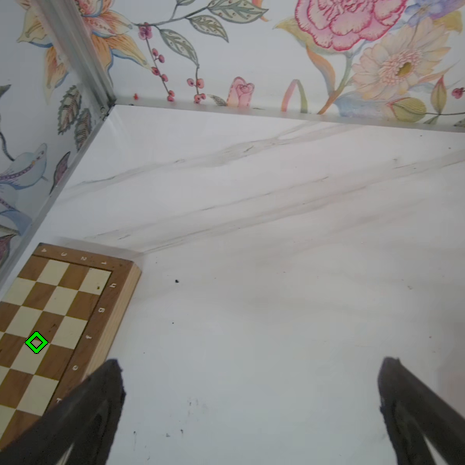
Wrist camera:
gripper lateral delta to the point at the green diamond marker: 8 in left
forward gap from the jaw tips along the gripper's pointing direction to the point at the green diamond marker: 5 in
